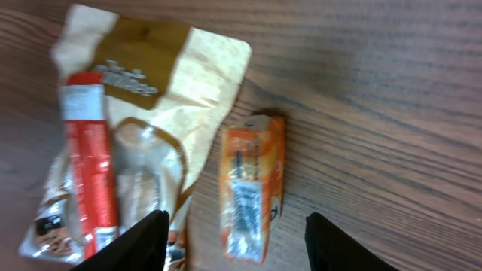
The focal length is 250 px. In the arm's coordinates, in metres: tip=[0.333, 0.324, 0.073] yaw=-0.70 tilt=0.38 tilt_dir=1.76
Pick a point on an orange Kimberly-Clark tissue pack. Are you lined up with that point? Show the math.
Orange Kimberly-Clark tissue pack: pixel (253, 138)
Going straight down, the gripper lands at: (256, 193)
Gap right in the picture ≈ -0.001 m
Gap up in the picture ≈ 0.028 m
Picture right, in the arm's axes = (cos(yaw), sin(yaw)) = (cos(-0.70), sin(-0.70)) = (0.765, -0.644)
Picture up, in the arm's axes = (-sin(yaw), cos(yaw)) = (0.644, 0.765)
Move = gap right × picture right + gap up × picture up = -0.001 × (0.765, -0.644) + 0.028 × (0.644, 0.765) = (0.017, 0.022) m
Target = tip + move = (0.333, 0.324) + (0.017, 0.022) = (0.350, 0.346) m
Length of the move = √(0.017² + 0.022²) = 0.028 m
Lined up (within 0.02 m)? 0.028 ≥ 0.02, so no
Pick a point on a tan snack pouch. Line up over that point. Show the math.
Tan snack pouch: pixel (171, 65)
Going straight down, the gripper lands at: (256, 193)
Gap right in the picture ≈ -0.068 m
Gap up in the picture ≈ 0.067 m
Picture right, in the arm's axes = (cos(yaw), sin(yaw)) = (cos(-0.70), sin(-0.70)) = (0.765, -0.644)
Picture up, in the arm's axes = (-sin(yaw), cos(yaw)) = (0.644, 0.765)
Move = gap right × picture right + gap up × picture up = -0.068 × (0.765, -0.644) + 0.067 × (0.644, 0.765) = (-0.009, 0.095) m
Target = tip + move = (0.333, 0.324) + (-0.009, 0.095) = (0.324, 0.419) m
Length of the move = √((-0.009)² + 0.095²) = 0.095 m
Lined up already (within 0.02 m)? 0.095 ≥ 0.02, so no
